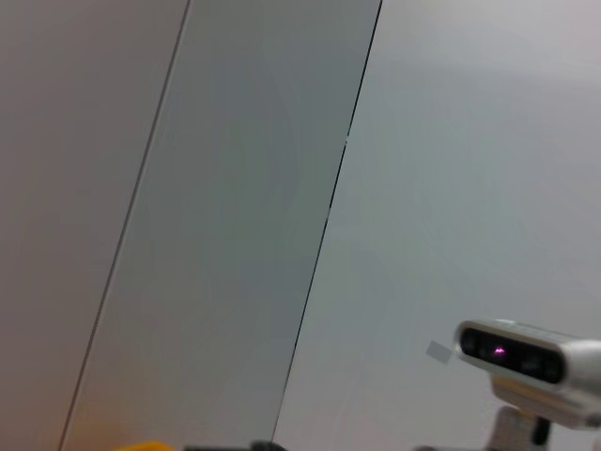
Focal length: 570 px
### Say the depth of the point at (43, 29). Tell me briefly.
The camera depth at the point at (43, 29) is 0.383 m.

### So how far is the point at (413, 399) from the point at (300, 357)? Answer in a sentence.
A straight line from the point at (413, 399) to the point at (300, 357) would be 0.162 m long.

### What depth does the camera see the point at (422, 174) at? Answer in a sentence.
The point at (422, 174) appears at a camera distance of 0.787 m.

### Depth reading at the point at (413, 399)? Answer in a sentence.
Relative to the camera, the point at (413, 399) sits at a depth of 0.740 m.

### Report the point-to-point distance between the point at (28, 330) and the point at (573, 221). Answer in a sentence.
The distance separating the point at (28, 330) and the point at (573, 221) is roughly 0.615 m.

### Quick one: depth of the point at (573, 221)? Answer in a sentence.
The camera is separated from the point at (573, 221) by 0.710 m.

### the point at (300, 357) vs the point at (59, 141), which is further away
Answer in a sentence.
Depth comparison of the point at (300, 357) and the point at (59, 141): the farther is the point at (300, 357).

